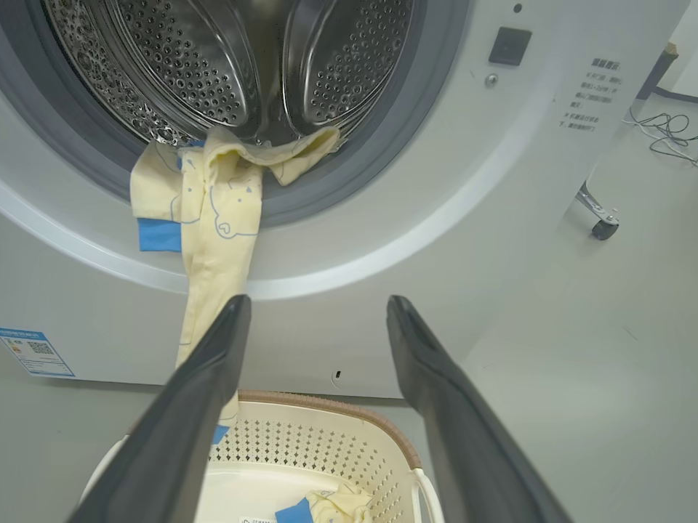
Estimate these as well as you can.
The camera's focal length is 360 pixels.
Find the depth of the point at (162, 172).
11.5 in
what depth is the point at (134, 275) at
13.4 in
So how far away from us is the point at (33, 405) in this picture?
17.5 in
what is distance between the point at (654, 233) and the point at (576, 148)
43.3 in
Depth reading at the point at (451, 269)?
14.0 in
